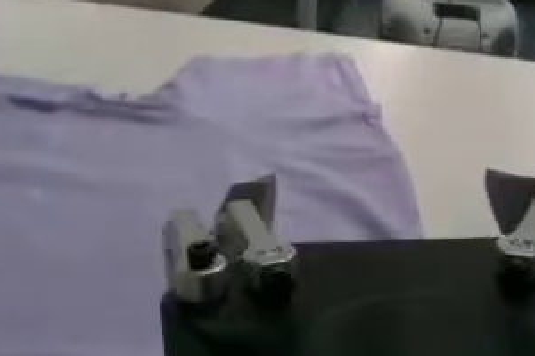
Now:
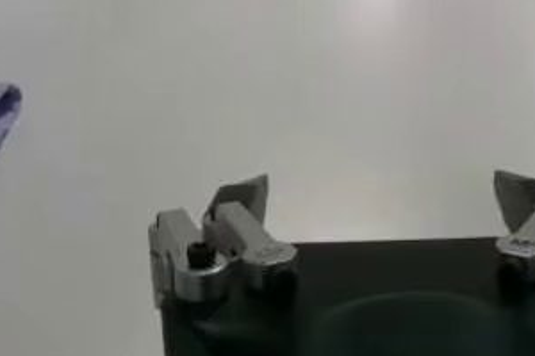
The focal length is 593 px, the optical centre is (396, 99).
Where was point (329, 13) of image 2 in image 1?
[350, 71]
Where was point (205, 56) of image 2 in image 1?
[233, 103]
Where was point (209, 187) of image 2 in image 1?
hidden
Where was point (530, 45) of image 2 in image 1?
out of view
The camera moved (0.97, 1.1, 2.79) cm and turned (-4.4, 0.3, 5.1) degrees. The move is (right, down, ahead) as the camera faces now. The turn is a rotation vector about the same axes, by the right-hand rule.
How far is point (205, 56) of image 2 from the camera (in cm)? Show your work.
In image 1: (233, 103)
Lens distortion: small
Corrected for the turn = (233, 103) rotated by (4.4, -0.3, -5.1) degrees = (228, 72)
Disparity in x = 228 − 205 = 23 px
Pixels from centre = 228 − 396 = -168 px
Depth = (focal length × move right − pixels from centre × move ahead) ÷ disparity = (593 × 0.97 − (-168) × 2.79) ÷ 23 = (575.21 − (-468.72)) ÷ 23 = 1043.93 ÷ 23 = 45.4 cm
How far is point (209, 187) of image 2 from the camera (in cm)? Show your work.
In image 1: hidden, so can't triangulate
Estimated depth ≈ 32.8 cm
